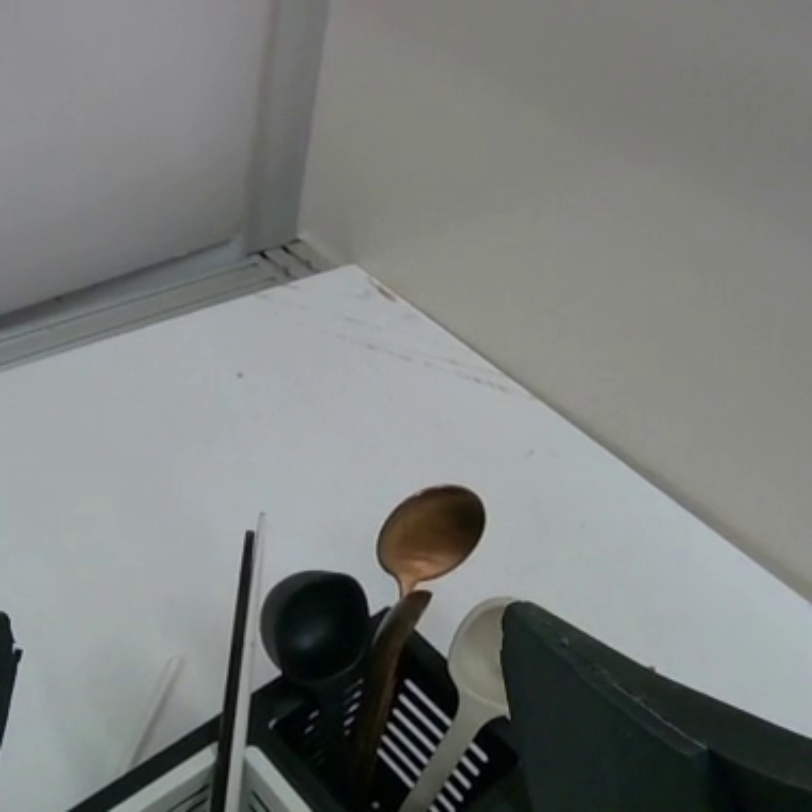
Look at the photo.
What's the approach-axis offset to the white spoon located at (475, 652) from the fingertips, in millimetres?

100

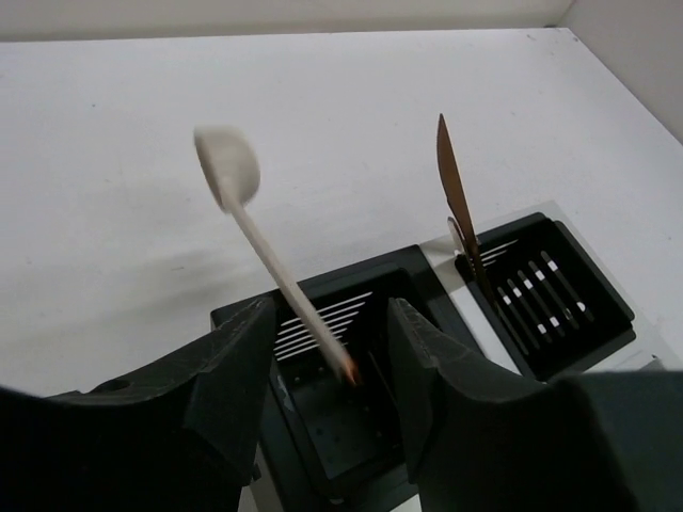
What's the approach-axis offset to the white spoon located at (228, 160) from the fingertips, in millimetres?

96

